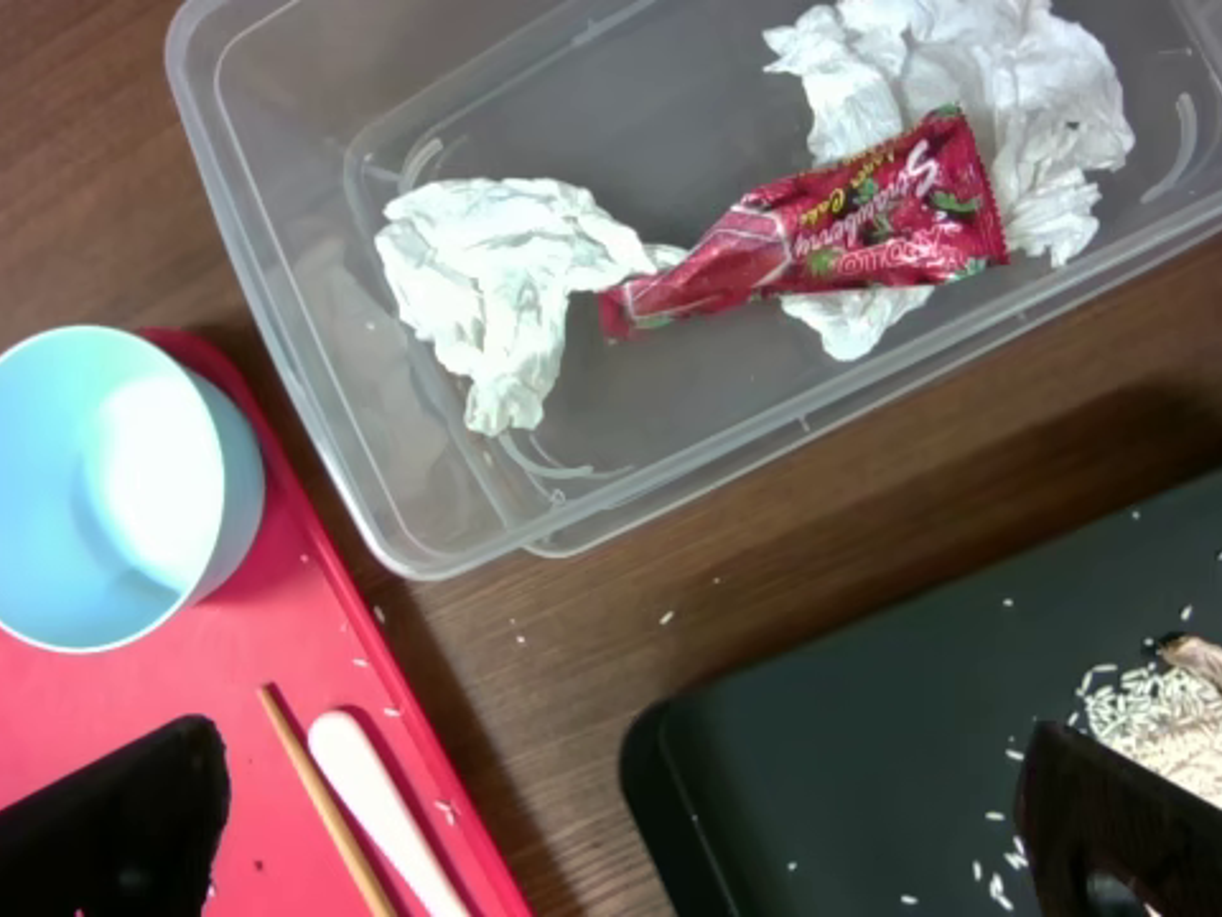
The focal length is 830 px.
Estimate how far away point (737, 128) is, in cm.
31.0
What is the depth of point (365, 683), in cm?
32.7
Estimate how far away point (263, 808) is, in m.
0.331
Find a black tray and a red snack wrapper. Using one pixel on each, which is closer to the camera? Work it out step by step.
Black tray: at (818, 775), depth ≈ 29.9 cm
Red snack wrapper: at (879, 220), depth ≈ 27.0 cm
Compare the depths: 27.0 < 29.9
Answer: red snack wrapper
